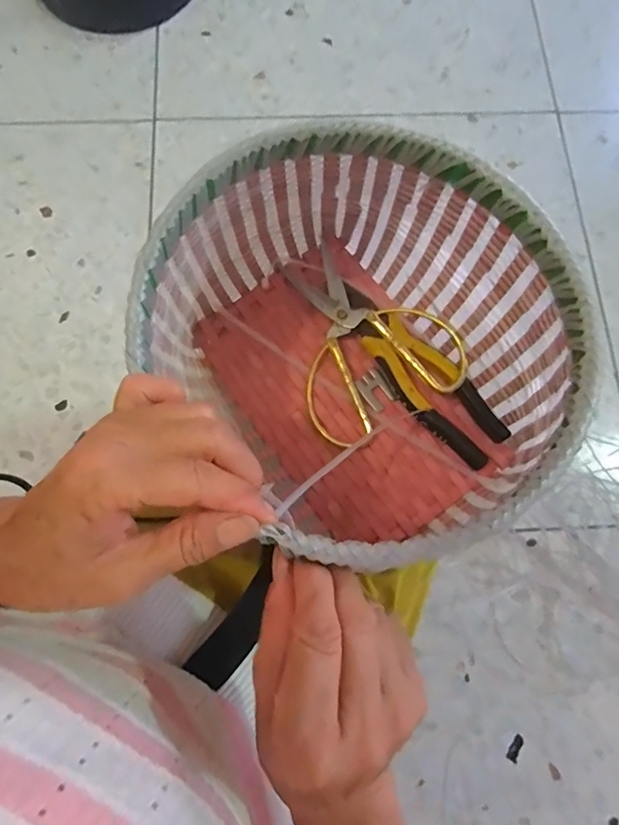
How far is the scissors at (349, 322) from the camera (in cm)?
40.3
